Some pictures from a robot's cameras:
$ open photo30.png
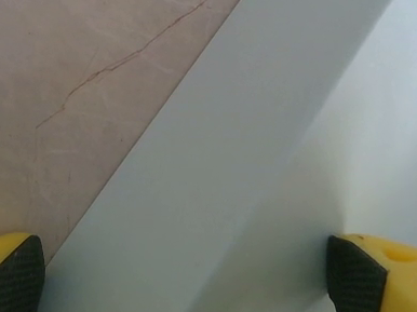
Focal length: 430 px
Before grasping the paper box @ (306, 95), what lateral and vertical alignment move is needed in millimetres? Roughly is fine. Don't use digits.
right by twenty-two millimetres, up by thirty-eight millimetres

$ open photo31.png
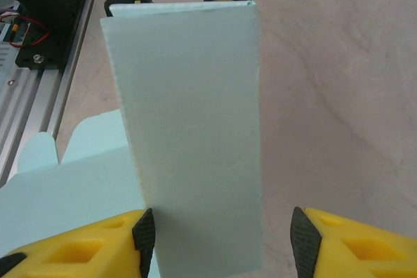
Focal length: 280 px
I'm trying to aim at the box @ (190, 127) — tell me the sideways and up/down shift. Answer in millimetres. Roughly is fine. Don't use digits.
left by ten millimetres, up by thirty-three millimetres

